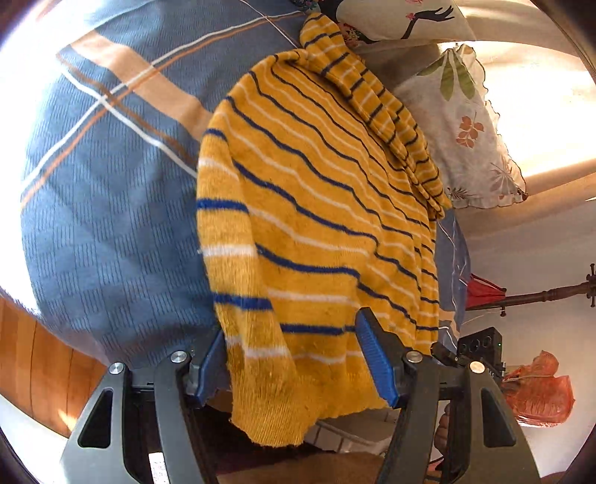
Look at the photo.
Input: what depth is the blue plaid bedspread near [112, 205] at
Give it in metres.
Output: 0.071 m
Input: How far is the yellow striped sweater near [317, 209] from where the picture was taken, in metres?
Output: 0.155 m
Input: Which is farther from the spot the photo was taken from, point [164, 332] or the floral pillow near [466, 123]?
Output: the floral pillow near [466, 123]
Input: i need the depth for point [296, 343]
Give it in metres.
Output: 0.118 m
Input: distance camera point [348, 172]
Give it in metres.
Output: 0.193 m
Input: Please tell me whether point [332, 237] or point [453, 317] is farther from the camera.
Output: point [453, 317]
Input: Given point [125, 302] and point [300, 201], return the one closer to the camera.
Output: point [125, 302]
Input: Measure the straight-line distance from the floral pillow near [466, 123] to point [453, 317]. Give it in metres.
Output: 0.453 m
